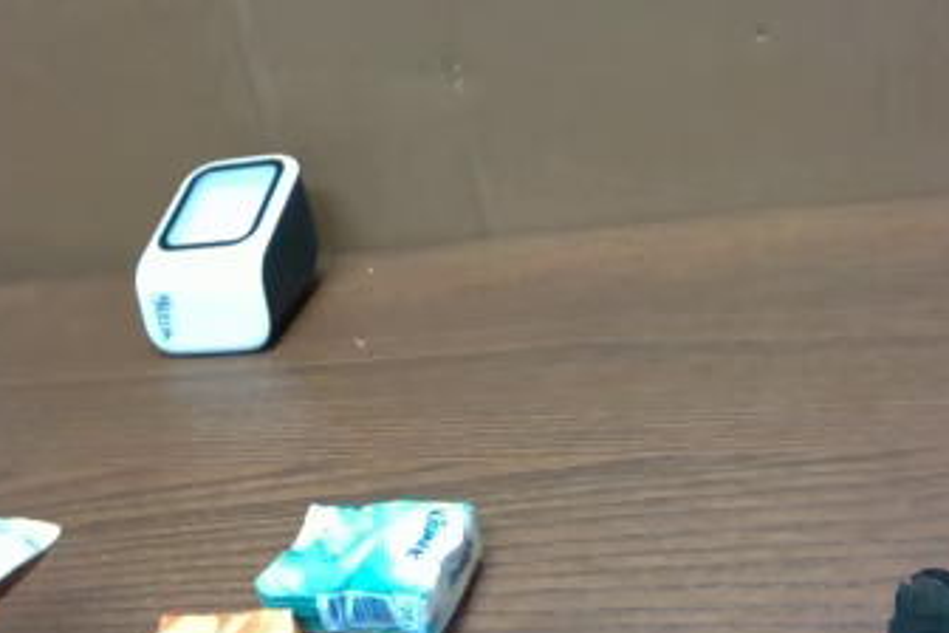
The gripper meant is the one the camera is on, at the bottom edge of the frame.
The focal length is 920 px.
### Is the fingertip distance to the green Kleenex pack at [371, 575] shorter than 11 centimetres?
No

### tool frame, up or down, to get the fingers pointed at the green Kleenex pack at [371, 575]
Down

